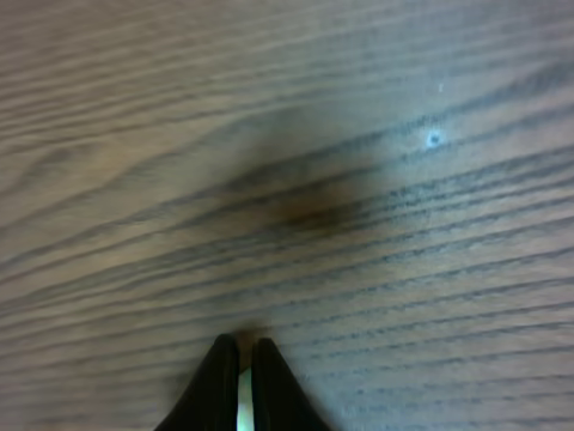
Tell me how far into the scene the spot at pixel 300,205 sits, measured from the camera. (in centimeters) Leave out the unit. Answer: 13.9
Tell me how far into the scene the spot at pixel 301,357 sits, measured from the camera. (in centimeters) Leave out the unit. Answer: 14.4
Tell me how far into the scene the spot at pixel 114,143 sits, measured from the camera. (in centimeters) Leave out the unit. Answer: 14.6
Tell me how far into the scene the spot at pixel 441,307 sits, measured from the camera. (in centimeters) Leave out the unit. Answer: 13.6
Tell me how far into the scene the spot at pixel 489,406 sits, measured from the camera. (in centimeters) Leave out the unit. Answer: 13.7
Tell me how far into the scene the spot at pixel 140,386 sits, measured from the camera. (in centimeters) Leave out the unit. Answer: 15.3
Depth estimate for the spot at pixel 466,86, please. (in centimeters) Leave out the unit. Answer: 13.0
Distance from the spot at pixel 300,205 to the spot at pixel 140,386, in centimeters? Leave out the unit. Answer: 9.8
